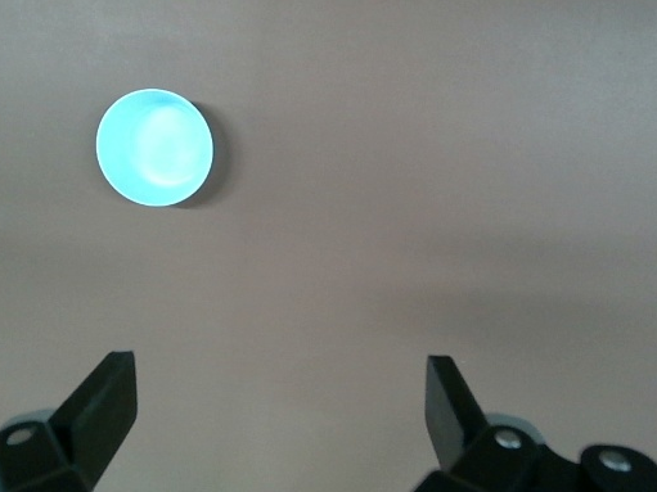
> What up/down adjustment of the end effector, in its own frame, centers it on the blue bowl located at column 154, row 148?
0.056 m up
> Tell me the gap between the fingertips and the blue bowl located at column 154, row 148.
0.427 m
